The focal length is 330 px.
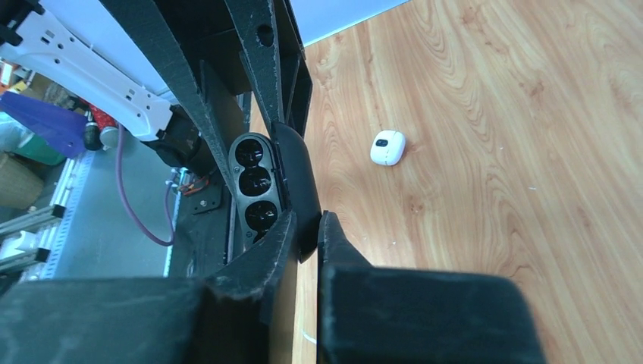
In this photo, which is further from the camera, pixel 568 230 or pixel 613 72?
pixel 613 72

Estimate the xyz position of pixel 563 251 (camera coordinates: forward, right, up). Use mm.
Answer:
(342, 260, -76)

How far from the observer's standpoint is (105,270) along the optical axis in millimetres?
640

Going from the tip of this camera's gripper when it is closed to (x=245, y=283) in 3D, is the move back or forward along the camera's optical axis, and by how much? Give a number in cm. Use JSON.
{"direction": "back", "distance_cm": 7.8}

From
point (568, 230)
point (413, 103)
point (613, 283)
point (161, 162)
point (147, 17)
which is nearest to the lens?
point (147, 17)

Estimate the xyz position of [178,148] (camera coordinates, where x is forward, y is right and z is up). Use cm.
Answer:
(52.5, -22.6, 5.1)

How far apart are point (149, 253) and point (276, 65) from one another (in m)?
0.576

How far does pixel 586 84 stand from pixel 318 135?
1.228 ft

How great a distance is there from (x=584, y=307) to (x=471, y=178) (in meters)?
0.175

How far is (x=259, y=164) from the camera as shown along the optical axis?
15.7cm

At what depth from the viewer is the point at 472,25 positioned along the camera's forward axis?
0.525 m

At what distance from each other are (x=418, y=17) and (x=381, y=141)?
276 millimetres

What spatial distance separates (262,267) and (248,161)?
0.274 feet

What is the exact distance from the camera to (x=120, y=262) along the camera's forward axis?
2.069 feet

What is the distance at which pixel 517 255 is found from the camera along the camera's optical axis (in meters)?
0.358

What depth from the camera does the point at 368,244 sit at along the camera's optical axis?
437mm

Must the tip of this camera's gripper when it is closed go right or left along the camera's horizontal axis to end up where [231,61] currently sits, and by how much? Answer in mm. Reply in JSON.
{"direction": "left", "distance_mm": 43}

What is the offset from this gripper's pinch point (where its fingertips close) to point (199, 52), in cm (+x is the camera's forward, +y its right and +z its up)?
(1.5, -5.4, 8.2)

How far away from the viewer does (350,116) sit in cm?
55.0

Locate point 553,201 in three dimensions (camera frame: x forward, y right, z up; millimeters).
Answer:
(366, 268, -24)

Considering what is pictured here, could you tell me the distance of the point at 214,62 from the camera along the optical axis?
0.181 meters

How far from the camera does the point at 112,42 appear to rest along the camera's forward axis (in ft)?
2.316

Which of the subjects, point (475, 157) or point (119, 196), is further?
point (119, 196)

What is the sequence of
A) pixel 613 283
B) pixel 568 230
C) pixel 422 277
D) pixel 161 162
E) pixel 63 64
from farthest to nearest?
1. pixel 161 162
2. pixel 63 64
3. pixel 568 230
4. pixel 613 283
5. pixel 422 277

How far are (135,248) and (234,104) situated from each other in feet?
1.845

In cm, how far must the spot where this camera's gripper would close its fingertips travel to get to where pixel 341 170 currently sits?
36.4

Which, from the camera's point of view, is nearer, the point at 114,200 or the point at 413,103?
the point at 413,103
